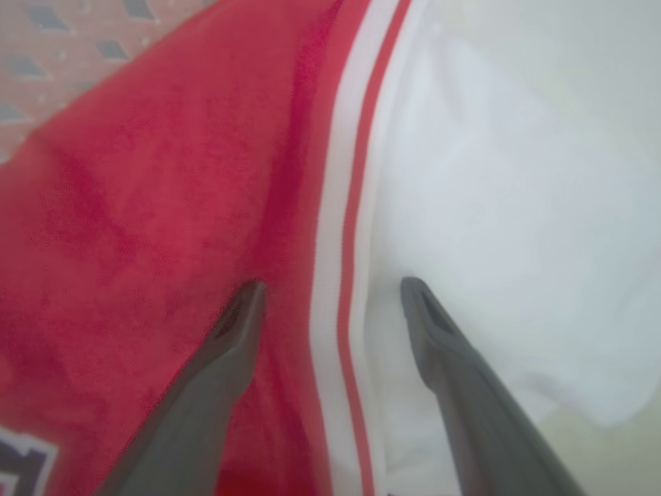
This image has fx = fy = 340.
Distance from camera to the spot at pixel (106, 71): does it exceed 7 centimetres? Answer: Yes.
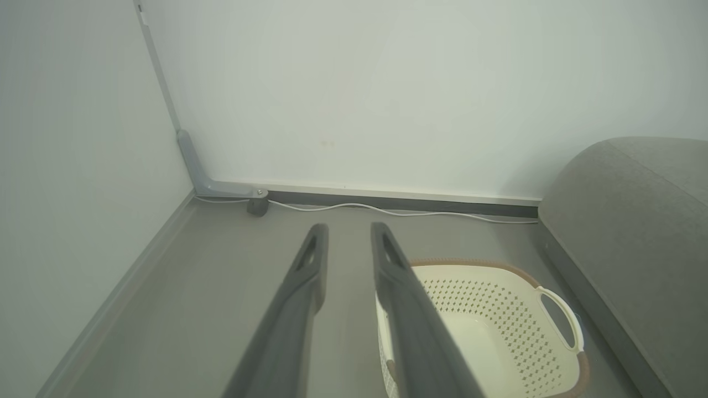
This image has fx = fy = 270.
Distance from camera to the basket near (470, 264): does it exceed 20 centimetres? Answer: Yes.
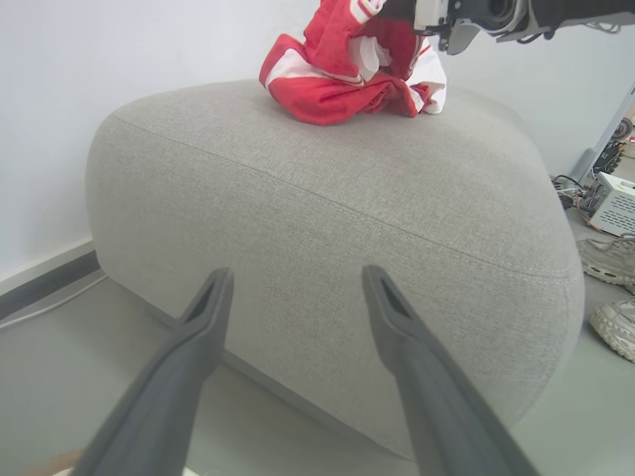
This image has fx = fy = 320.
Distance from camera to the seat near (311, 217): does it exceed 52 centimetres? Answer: No.
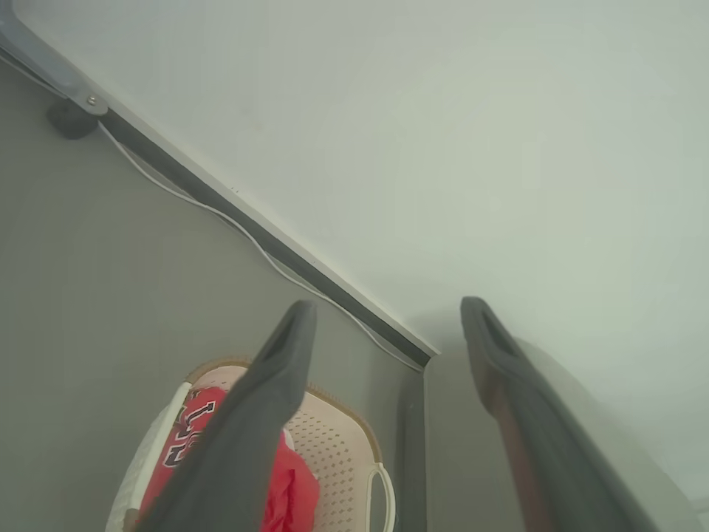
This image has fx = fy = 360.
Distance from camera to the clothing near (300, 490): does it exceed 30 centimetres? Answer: Yes.
